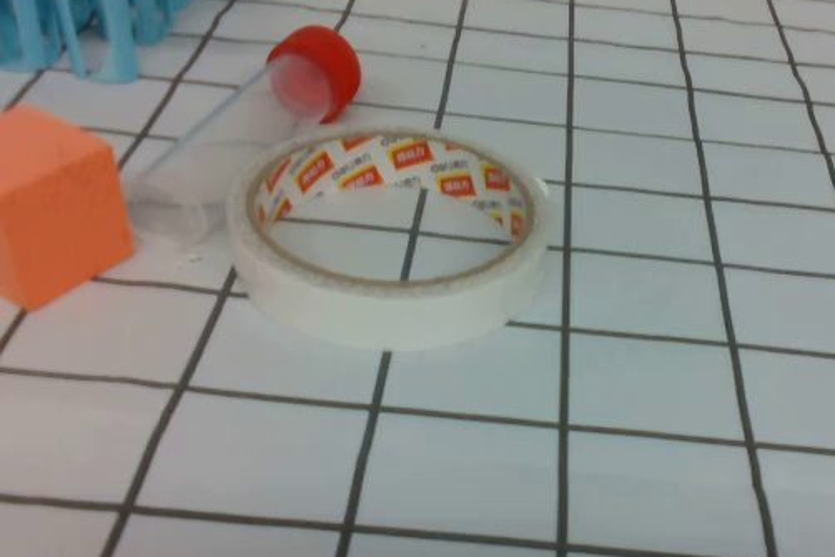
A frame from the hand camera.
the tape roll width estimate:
3 inches
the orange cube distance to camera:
10 inches
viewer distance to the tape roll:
11 inches
